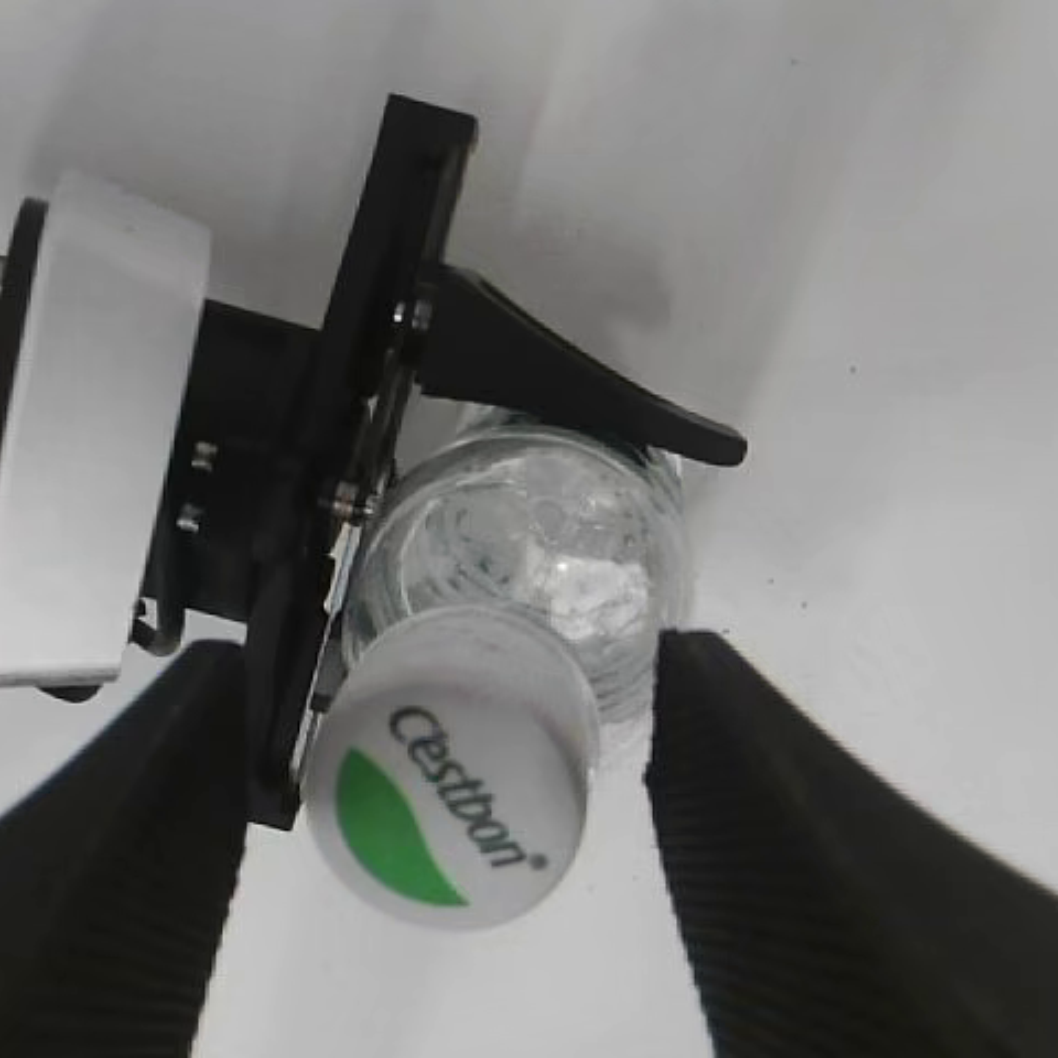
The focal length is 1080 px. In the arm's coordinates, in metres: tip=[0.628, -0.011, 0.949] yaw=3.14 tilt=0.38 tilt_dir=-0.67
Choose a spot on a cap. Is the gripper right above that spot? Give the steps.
Cap: pixel (450, 796)
Where the gripper would land: (451, 715)
Gap right in the picture ~ 0.011 m
Gap up in the picture ~ 0.009 m, after correcting for the viewing angle (in raw pixels, the point is below the landing spot)
Picture right, in the arm's axes = (cos(yaw), sin(yaw)) = (cos(3.14), sin(3.14)) = (-1.000, 0.002)
Picture up, in the arm's axes = (-sin(yaw), cos(yaw)) = (-0.002, -1.000)
Move = gap right * picture right + gap up * picture up = 0.011 * (-1.000, 0.002) + 0.009 * (-0.002, -1.000) = (-0.011, -0.009) m
Goal = tip + move = (0.628, -0.011) + (-0.011, -0.009) = (0.617, -0.020) m
Length of the move = sqrt((-0.011)**2 + (-0.009)**2) = 0.014 m
Lined up (within 0.02 m)? 0.014 < 0.02, so yes
